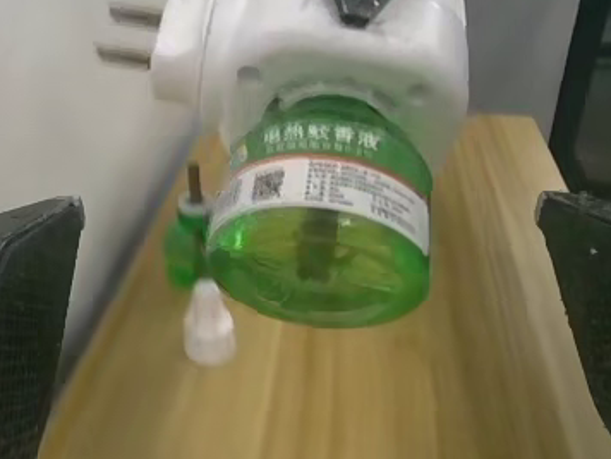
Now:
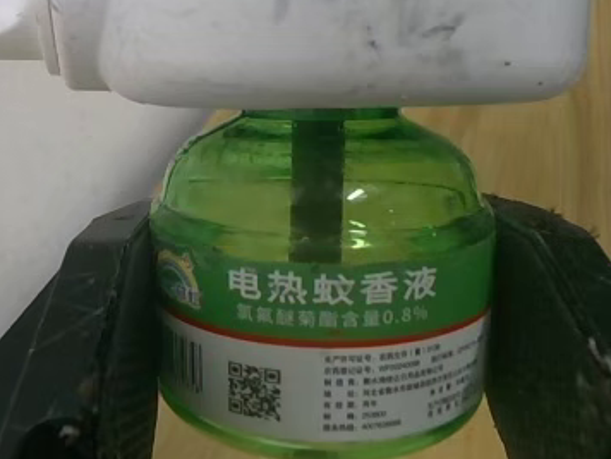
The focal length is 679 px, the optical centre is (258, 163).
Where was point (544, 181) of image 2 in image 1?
hidden
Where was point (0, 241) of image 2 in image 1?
out of view
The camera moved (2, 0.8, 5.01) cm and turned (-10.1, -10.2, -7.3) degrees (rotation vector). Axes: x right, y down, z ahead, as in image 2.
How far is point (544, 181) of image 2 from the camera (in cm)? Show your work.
Same point in image 1: hidden, so can't triangulate
Estimated depth ≈ 29.6 cm
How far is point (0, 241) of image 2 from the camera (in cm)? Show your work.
Same point in image 1: out of view, so can't triangulate
Estimated depth ≈ 27.7 cm
